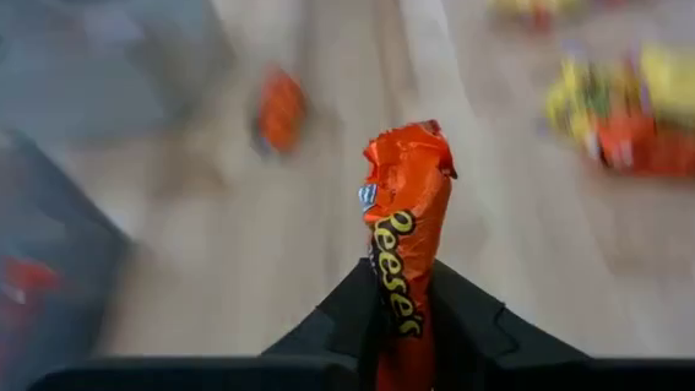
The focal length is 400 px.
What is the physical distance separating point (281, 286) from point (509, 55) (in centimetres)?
22.4

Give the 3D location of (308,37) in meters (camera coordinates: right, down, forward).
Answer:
(-0.034, -0.140, 0.355)

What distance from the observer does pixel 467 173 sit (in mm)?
229

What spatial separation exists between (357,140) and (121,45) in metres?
0.16

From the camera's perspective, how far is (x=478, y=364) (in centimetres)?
6.1

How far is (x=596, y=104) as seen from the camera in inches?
8.83

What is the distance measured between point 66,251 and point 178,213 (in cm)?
7.0

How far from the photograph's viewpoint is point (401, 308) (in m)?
0.08

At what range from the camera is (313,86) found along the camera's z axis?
0.31 m

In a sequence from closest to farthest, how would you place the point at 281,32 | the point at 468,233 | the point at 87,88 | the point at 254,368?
the point at 254,368 < the point at 468,233 < the point at 87,88 < the point at 281,32

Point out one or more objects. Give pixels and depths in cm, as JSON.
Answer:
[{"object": "orange packet", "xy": [403, 233], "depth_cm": 8.3}]

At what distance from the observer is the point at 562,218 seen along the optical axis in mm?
199

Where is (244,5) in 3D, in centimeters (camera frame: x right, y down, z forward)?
(-10.6, -19.6, 41.7)

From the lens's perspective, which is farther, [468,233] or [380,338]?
[468,233]

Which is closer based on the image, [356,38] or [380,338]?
[380,338]

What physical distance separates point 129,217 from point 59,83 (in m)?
0.11

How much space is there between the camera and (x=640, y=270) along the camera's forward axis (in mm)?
175

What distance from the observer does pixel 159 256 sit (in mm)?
244
